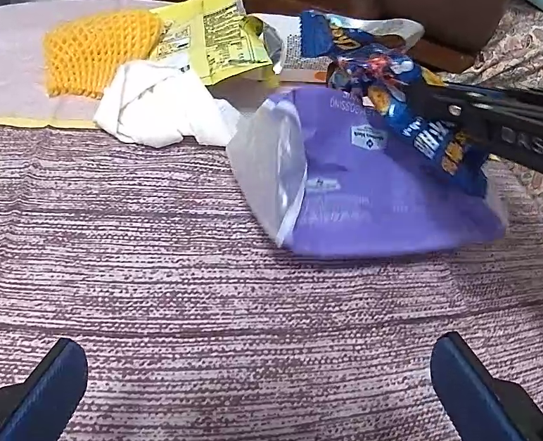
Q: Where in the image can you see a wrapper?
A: (427, 125)
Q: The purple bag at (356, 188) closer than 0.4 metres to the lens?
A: Yes
